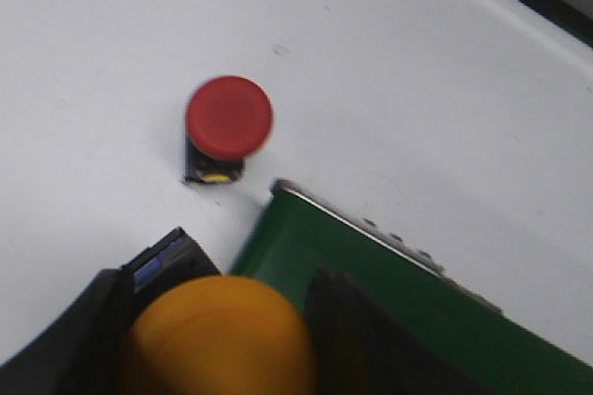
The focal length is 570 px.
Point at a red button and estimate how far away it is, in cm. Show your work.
Position in the image: (228, 111)
Edges: (191, 99), (267, 137)
Size in pixels = sqrt((267 - 191)**2 + (137 - 99)**2) = 85 px
Physical size ~ 3.6 cm
Distance from the camera = focal length * physical size / size in pixels = 570 * 3.6 / 85 = 24.1 cm
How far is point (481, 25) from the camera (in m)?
0.355
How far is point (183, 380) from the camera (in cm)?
10.3
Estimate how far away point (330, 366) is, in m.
0.107
